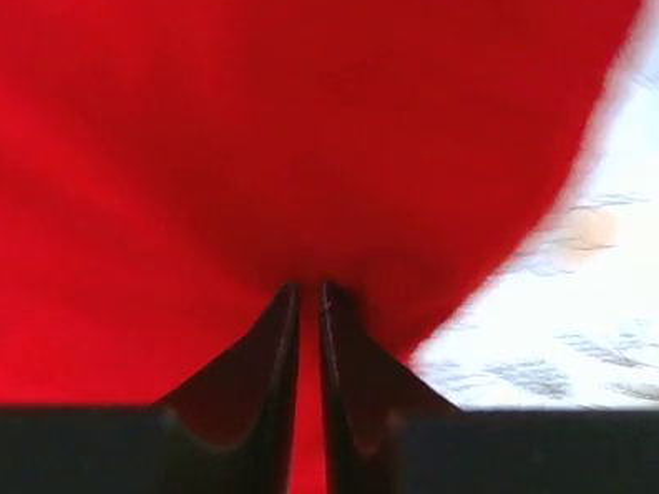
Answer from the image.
I'd like the distance from the camera to the surface at (653, 217). Measure in cm. Reply in plain English.
Approximately 13.6 cm.

Which is nearest the camera out of the surface at (130, 377) and the surface at (374, 269)? Reply in plain English.
It looks like the surface at (374, 269) is nearer.

Guess how far the surface at (445, 154) is from the lens. Measure in cm. Reply in plain English.
12.9 cm from the camera.

Which is more close to camera, the surface at (5, 390) or the surface at (639, 14)? Reply in plain English.
The surface at (639, 14) is nearer.

How far away does the surface at (185, 252) sit from the point where this was shot in cm? Reply in plain English.
The camera is 14.4 cm from the surface at (185, 252).

